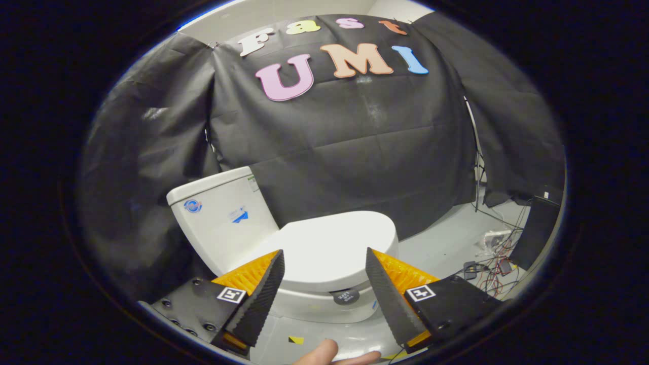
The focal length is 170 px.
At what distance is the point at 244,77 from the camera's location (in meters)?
0.628

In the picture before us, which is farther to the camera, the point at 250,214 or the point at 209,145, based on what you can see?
the point at 209,145

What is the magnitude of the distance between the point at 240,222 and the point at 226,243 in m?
0.096

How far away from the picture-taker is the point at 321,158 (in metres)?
0.735

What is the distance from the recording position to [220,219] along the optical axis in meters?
0.404

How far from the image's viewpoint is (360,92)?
25.22 inches

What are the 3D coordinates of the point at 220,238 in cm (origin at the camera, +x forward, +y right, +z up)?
(38.7, -31.6, -16.3)

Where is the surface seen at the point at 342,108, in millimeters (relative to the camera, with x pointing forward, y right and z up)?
(669, 60, 419)

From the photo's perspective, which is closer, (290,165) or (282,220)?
(290,165)

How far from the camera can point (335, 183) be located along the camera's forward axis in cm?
76.1

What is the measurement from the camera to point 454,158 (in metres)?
0.720

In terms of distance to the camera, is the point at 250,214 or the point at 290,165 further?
the point at 290,165

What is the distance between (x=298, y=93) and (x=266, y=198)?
0.615 m

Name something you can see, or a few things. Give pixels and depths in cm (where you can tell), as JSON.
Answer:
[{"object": "floor", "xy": [441, 253], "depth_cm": 61.8}, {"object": "toilet", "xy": [314, 304]}]

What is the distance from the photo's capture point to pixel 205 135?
65.7 cm

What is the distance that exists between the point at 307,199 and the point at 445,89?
107.2 cm

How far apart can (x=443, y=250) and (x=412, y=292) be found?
82.8cm

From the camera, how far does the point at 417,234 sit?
0.848 meters
